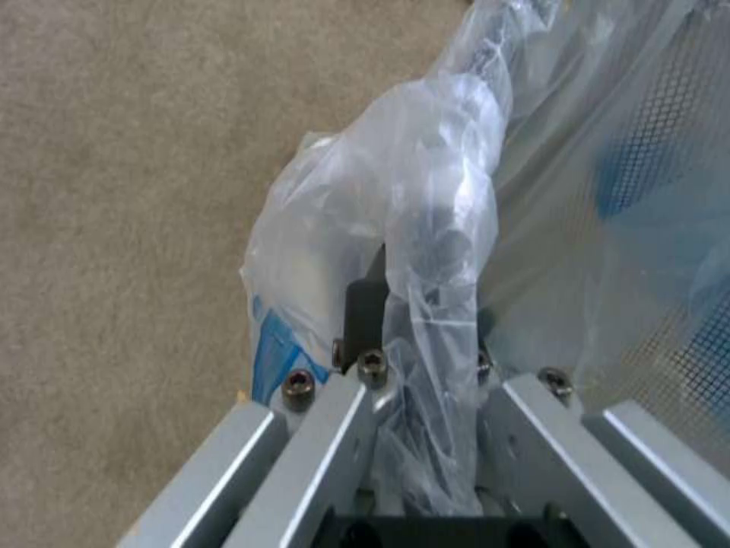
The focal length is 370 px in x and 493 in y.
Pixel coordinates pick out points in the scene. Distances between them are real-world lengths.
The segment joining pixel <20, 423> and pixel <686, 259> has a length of four hundred thirty-five millimetres.
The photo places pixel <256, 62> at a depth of three hundred ninety-four millimetres.
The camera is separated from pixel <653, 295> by one hundred ninety-nine millimetres.
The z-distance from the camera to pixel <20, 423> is two hundred seventy-two millimetres.
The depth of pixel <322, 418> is eighty millimetres.
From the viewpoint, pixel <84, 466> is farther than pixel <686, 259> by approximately ninety-three millimetres.
